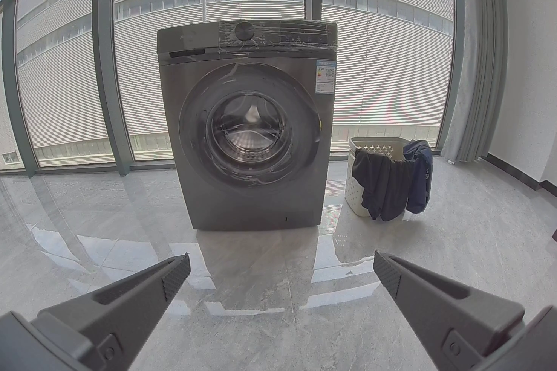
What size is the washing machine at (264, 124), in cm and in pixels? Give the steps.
Physical span ~ 58.4 cm
Endpoints: (167, 126), (332, 123)
Span in the image = sqrt((332 - 167)**2 + (126 - 123)**2) = 165 px
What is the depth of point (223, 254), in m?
0.75
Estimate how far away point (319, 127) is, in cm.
67.2
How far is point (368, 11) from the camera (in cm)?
117.9
